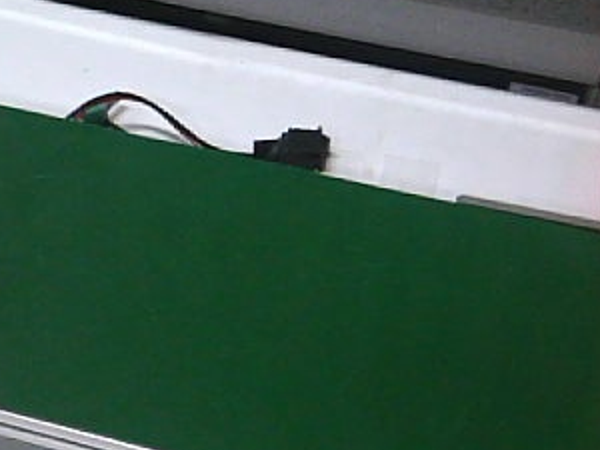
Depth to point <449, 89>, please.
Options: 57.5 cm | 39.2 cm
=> 57.5 cm
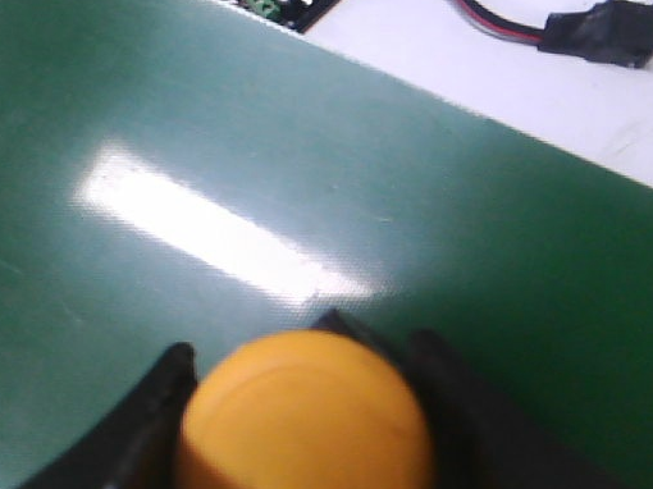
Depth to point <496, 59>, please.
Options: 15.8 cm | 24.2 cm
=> 24.2 cm
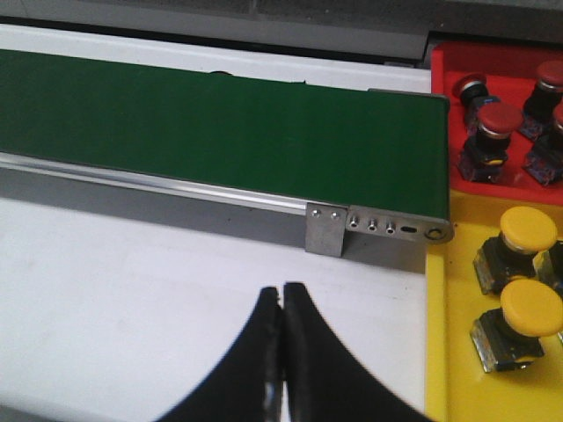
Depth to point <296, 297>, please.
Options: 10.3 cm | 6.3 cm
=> 10.3 cm
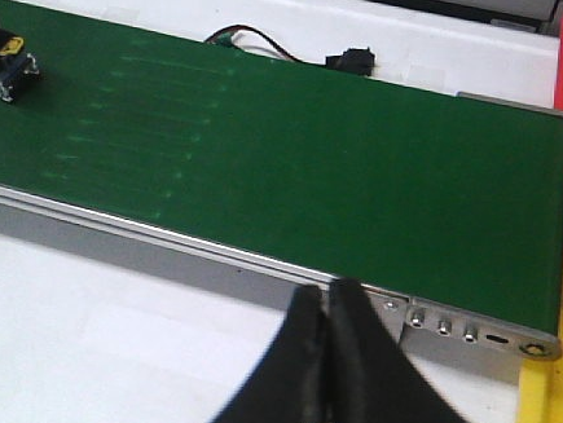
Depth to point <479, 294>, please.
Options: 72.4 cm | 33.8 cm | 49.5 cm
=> 33.8 cm
